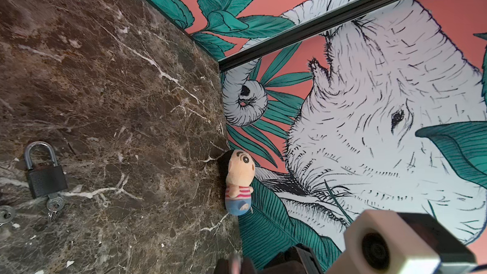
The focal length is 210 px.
[request] To get the padlock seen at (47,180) closer to the gripper, should someone slide it right or left in the camera image?
A: right B: left
[reply] A
[request] Suppose the image is cut down the middle and the two halves trade places. Would the padlock then sit in the right-hand half?
A: yes B: no
[reply] A
[request] To back off from the key seen at (55,204), should the gripper head right or left in the camera's view?
A: left B: right
[reply] B
[request] Which side of the image has the key seen at (55,204) in it, right or left?
A: left B: right
[reply] A
